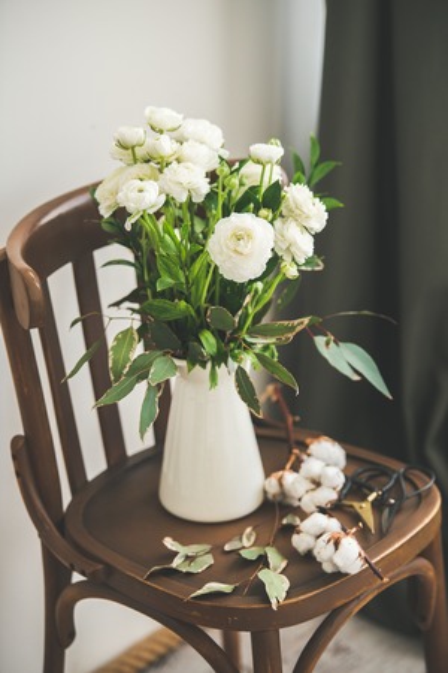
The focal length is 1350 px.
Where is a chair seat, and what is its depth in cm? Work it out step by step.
Position in the image: (144, 524)
Endpoints: (66, 533), (412, 557)
Size in the image = √((412 - 66)² + (557 - 533)²) = 347 px
Real size ≈ 39.5 cm
Distance from the camera = focal length · real size / size in the image = 1350 · 39.5 / 347 = 153.7 cm
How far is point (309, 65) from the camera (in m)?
2.059
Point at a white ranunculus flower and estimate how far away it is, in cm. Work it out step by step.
Position in the image: (241, 246)
Endpoints: (233, 280), (250, 213)
Size in the image = √((250 - 233)² + (280 - 213)²) = 69 px
Real size ≈ 7.1 cm
Distance from the camera = focal length · real size / size in the image = 1350 · 7.1 / 69 = 138.9 cm
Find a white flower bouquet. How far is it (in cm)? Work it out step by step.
Position in the image: (212, 256)
Endpoints: (176, 112), (254, 412)
Size in the image = √((254 - 176)² + (412 - 112)²) = 310 px
Real size ≈ 33.6 cm
Distance from the camera = focal length · real size / size in the image = 1350 · 33.6 / 310 = 146.3 cm
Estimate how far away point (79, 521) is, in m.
1.588
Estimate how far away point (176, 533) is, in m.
1.552
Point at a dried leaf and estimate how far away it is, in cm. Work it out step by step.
Position in the image: (214, 589)
Endpoints: (190, 594), (236, 585)
Size in the image = √((236 - 190)² + (594 - 585)²) = 47 px
Real size ≈ 5.0 cm
Distance from the camera = focal length · real size / size in the image = 1350 · 5.0 / 47 = 143.6 cm
